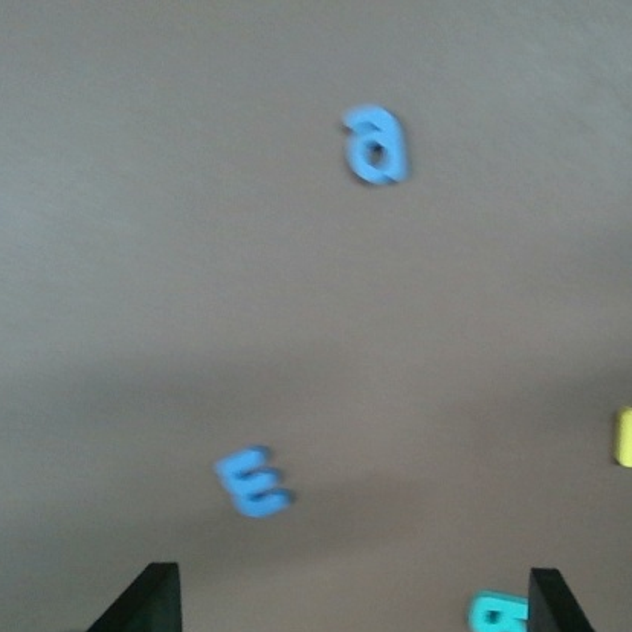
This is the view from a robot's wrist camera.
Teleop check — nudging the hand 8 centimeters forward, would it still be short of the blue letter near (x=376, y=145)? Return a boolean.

True

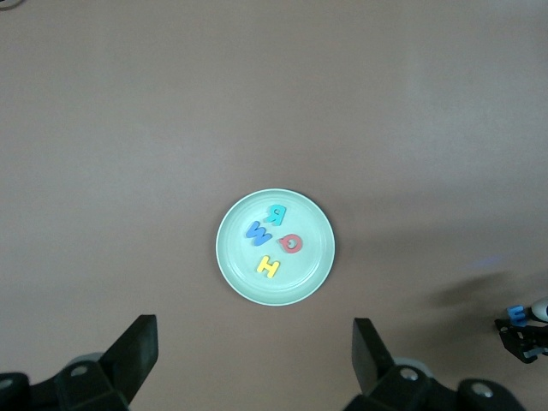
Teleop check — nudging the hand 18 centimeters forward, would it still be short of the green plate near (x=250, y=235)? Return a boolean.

True

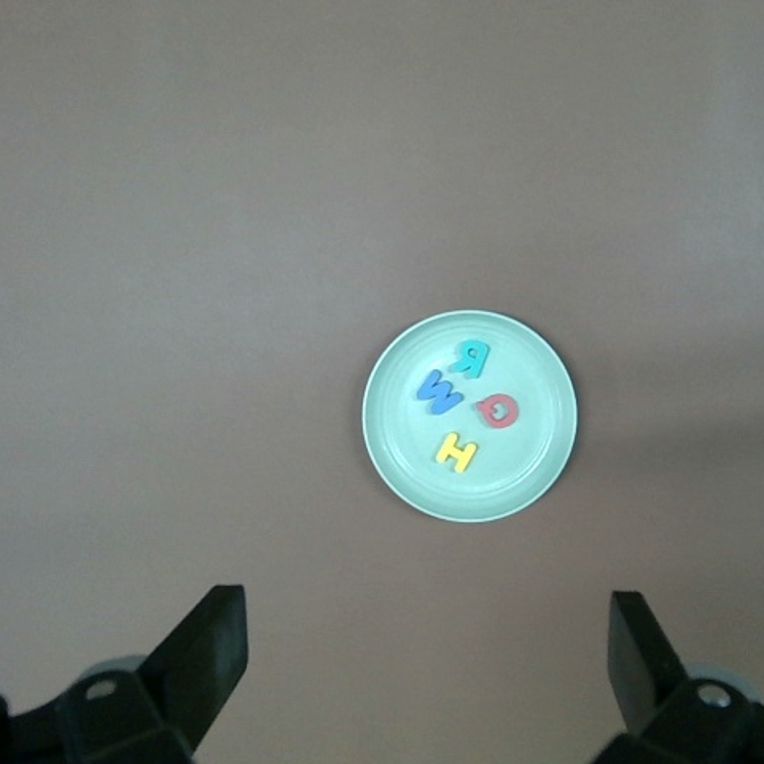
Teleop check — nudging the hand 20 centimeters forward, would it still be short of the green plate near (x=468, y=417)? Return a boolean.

True

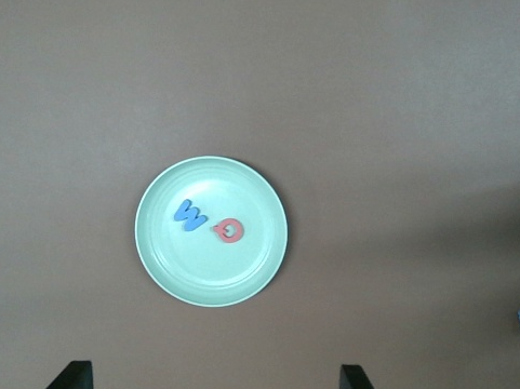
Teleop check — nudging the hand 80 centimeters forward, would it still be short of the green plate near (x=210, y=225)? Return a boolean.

False

